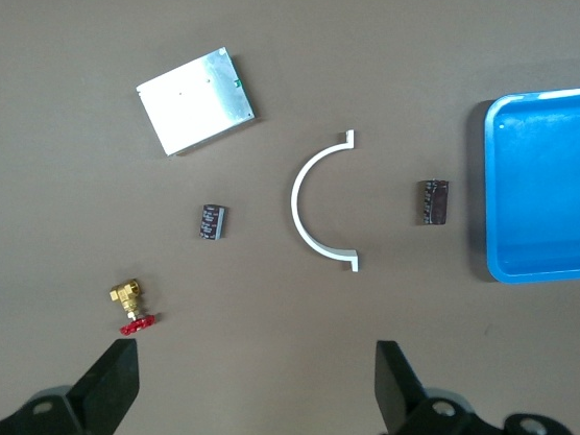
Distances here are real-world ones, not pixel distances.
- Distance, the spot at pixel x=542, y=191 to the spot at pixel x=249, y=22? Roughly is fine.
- That's roughly 483 mm.
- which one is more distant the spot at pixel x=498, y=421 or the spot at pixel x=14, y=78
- The spot at pixel x=498, y=421 is farther.
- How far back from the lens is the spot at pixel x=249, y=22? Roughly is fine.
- Around 550 mm.
